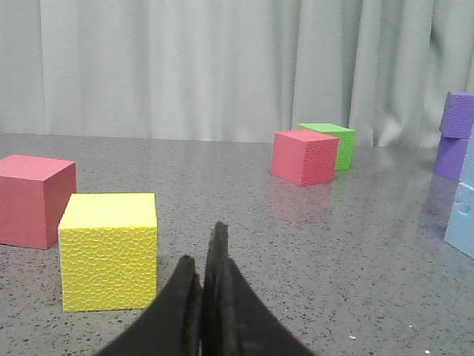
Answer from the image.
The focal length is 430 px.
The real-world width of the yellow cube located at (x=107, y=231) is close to 5.9 centimetres.
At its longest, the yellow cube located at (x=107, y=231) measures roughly 8.2 centimetres.
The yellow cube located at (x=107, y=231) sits 26.5 centimetres from the camera.
